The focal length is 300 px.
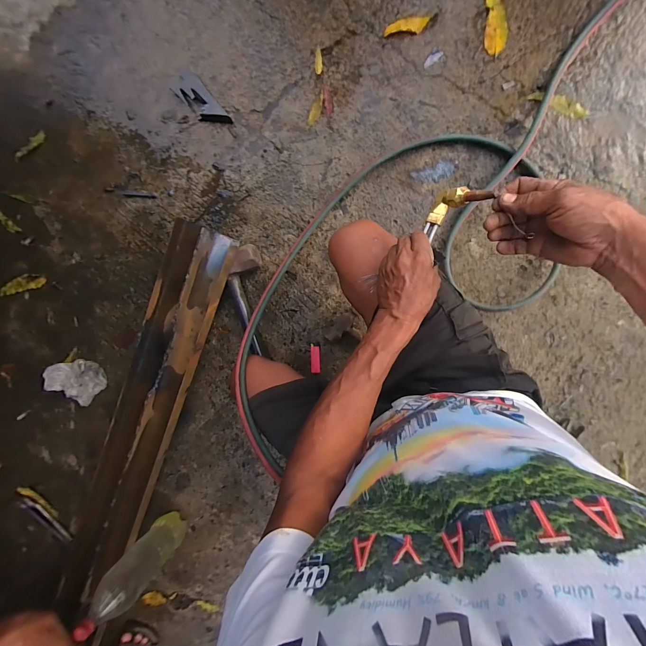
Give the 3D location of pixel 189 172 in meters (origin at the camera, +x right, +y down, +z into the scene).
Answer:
(-0.339, -0.380, 0.768)

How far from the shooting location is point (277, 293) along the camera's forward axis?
2.490 ft

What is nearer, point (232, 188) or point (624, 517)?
point (624, 517)

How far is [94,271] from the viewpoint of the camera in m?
0.816

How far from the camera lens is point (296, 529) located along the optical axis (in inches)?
11.24

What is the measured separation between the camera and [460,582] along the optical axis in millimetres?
181

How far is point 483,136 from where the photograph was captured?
25.87 inches

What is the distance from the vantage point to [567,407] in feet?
2.364

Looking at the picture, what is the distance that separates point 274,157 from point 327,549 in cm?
77.7

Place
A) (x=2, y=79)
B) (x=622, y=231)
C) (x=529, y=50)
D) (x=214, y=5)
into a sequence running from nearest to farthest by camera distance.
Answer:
(x=622, y=231) < (x=529, y=50) < (x=214, y=5) < (x=2, y=79)

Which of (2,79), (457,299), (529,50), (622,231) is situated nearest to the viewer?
(622,231)

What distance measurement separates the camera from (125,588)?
0.605 m

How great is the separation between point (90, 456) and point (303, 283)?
0.752 meters

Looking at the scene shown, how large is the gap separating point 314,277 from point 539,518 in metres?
0.625

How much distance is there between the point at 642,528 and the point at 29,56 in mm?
1377

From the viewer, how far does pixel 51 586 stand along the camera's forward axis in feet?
2.551

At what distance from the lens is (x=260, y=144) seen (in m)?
0.743

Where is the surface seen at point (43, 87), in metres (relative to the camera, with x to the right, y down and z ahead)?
(-0.720, -0.608, 0.784)

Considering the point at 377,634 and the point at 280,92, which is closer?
the point at 377,634

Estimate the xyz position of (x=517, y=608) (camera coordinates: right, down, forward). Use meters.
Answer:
(0.100, 0.146, 0.155)

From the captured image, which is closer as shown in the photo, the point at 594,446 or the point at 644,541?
the point at 644,541

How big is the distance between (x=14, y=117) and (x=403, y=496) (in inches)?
48.50

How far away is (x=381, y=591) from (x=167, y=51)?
1.088 m
